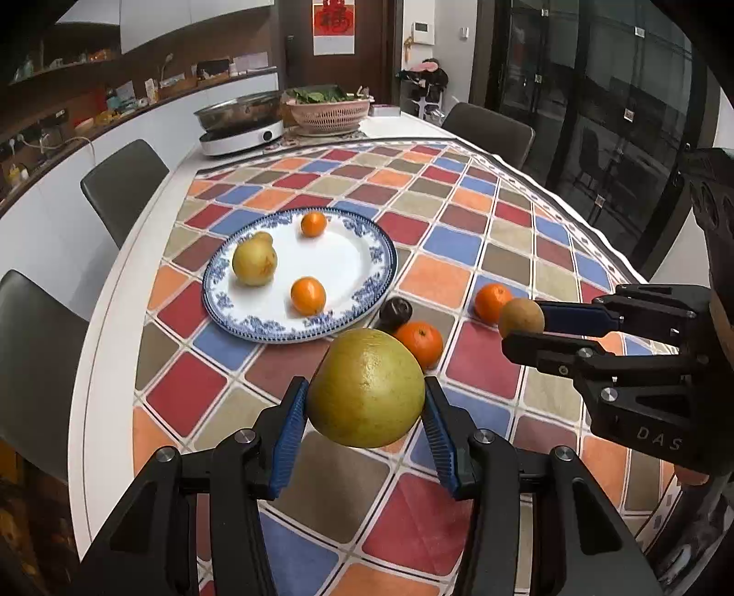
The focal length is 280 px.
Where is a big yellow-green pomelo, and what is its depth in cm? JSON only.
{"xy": [365, 396], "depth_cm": 9.0}
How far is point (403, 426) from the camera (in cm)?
9.8
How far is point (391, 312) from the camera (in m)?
0.238
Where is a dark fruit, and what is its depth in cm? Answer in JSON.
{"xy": [396, 311], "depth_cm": 23.8}
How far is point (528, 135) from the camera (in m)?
0.571
